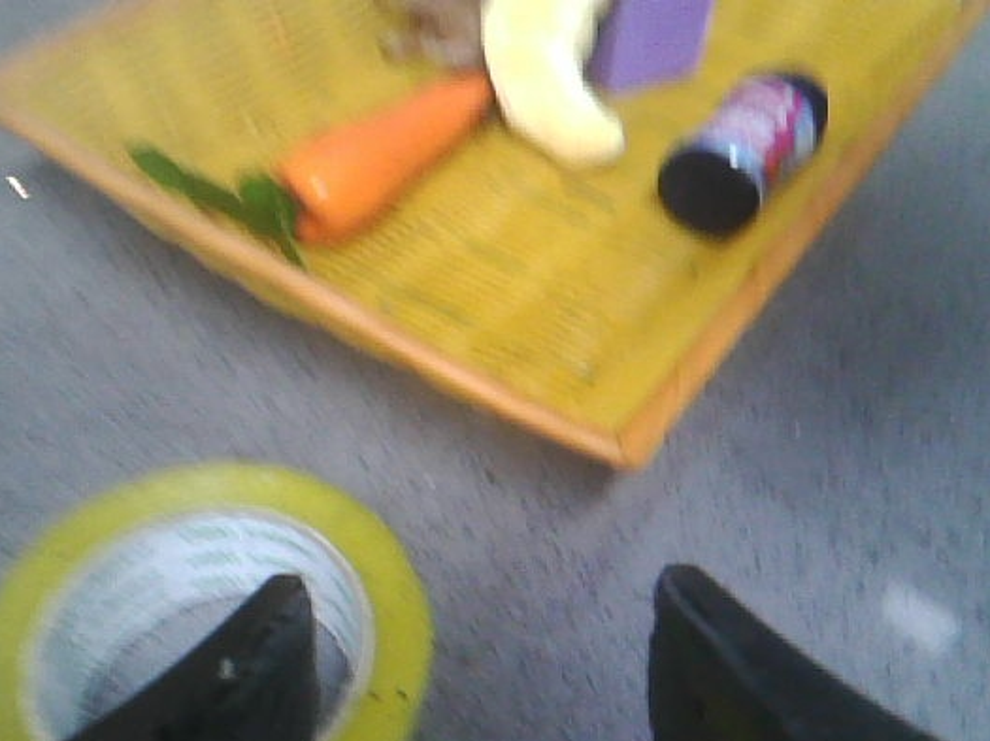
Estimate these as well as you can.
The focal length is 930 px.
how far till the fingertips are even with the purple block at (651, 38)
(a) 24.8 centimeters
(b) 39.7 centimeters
b
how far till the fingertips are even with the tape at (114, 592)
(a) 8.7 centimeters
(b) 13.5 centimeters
b
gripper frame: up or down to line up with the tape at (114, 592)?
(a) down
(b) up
a
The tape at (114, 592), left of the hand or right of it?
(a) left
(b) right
a
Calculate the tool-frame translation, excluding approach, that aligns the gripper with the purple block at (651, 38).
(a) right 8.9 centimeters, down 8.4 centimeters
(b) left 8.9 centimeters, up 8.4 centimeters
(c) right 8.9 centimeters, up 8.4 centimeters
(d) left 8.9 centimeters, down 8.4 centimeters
c
